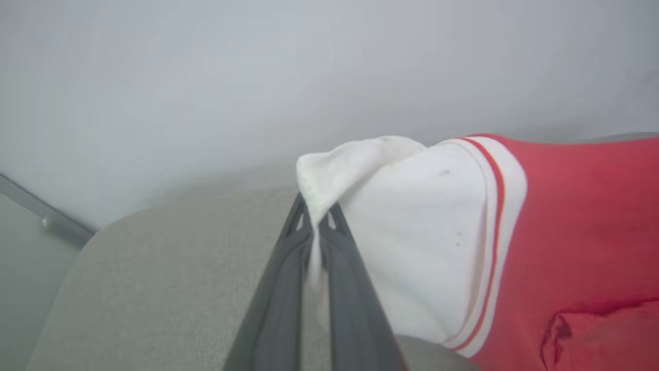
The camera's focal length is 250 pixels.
Query: Please report the distance between the lens and the point at column 322, row 105.
1) 8 in
2) 18 in
3) 6 in
4) 12 in
Result: 2) 18 in
Query: How far away does the point at column 177, row 150 sit from the point where this was shot?
1) 10 in
2) 20 in
Result: 2) 20 in
Query: How far off is the point at column 500, row 96 from whoever took this picture?
1) 77 in
2) 9 in
3) 38 in
4) 18 in
Result: 4) 18 in
Query: I need to know: is the point at column 248, row 40 over 7 in from the camera?
1) No
2) Yes
Result: 2) Yes
Query: Report the depth value at the point at column 212, row 284.
1) 4 in
2) 12 in
3) 7 in
Result: 2) 12 in
Query: i need the depth for the point at column 457, row 58
1) 9 in
2) 16 in
Result: 2) 16 in
